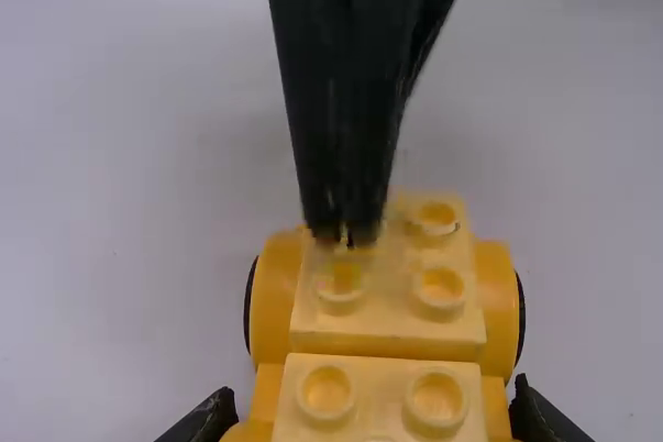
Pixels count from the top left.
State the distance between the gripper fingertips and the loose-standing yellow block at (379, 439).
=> ~0.033m.
